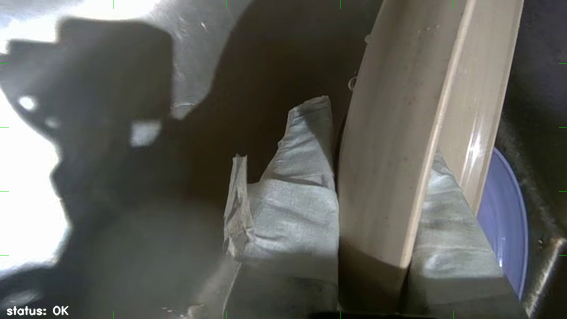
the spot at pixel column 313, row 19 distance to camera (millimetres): 244
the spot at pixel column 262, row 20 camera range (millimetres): 222
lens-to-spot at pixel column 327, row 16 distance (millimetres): 250
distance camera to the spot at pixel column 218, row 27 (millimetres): 211
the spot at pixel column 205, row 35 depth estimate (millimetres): 210
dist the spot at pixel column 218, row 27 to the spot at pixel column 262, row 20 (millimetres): 26
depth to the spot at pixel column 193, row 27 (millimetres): 209
